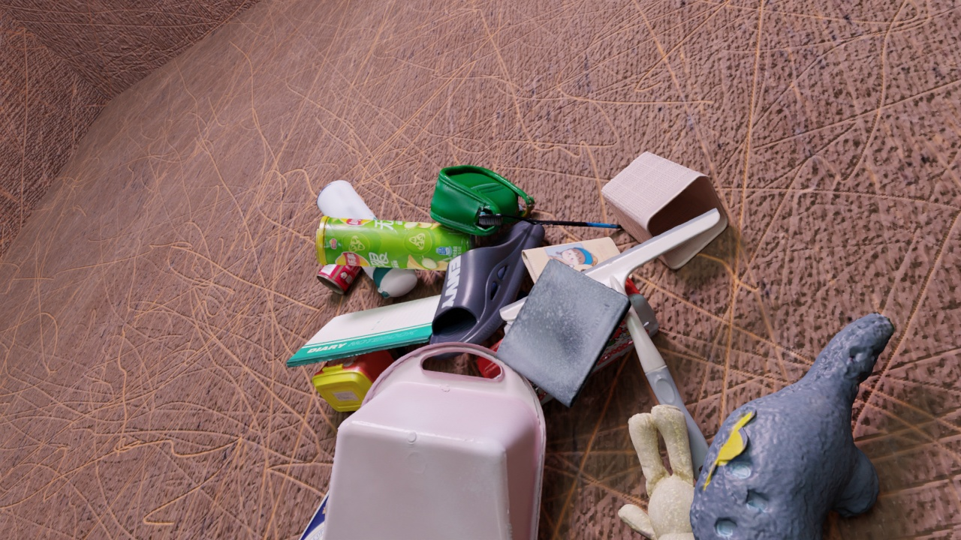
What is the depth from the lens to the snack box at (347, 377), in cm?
93.2
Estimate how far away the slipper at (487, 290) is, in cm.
86.9
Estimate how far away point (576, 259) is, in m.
0.822
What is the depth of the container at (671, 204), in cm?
81.4
